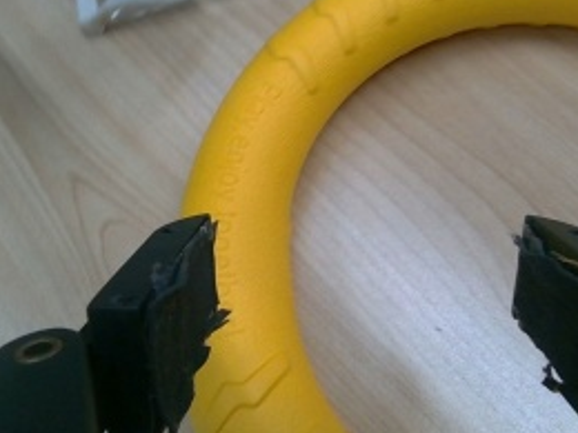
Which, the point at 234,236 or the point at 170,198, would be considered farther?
the point at 170,198

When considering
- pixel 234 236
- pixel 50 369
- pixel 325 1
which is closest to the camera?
pixel 50 369

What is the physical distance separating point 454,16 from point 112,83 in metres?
0.162

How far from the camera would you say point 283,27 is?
7.53 inches

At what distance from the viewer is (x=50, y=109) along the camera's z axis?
0.240 m

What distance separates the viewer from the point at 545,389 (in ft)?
0.533

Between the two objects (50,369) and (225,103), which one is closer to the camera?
(50,369)

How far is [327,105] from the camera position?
0.190 m

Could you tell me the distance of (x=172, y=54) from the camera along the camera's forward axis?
0.244m

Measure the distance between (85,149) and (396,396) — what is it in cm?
17.2

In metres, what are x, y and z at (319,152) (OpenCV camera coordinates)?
(0.014, -0.028, 0.210)

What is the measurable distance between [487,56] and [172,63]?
151 millimetres

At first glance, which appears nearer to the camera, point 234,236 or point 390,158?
point 234,236

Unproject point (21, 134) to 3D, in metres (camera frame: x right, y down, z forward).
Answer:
(-0.125, -0.039, 0.236)

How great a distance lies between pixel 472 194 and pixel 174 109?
0.140 meters

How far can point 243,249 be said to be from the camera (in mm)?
157

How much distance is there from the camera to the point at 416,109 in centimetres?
21.2

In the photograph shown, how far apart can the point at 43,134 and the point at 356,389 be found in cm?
18.3

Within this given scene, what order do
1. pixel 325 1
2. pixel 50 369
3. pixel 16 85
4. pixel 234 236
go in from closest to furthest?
pixel 50 369 → pixel 234 236 → pixel 325 1 → pixel 16 85

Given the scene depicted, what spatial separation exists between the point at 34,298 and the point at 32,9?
0.533 feet

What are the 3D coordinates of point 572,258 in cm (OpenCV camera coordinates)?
(4.9, 0.7, 8.0)

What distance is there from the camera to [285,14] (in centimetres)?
24.6

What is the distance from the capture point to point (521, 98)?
0.681ft
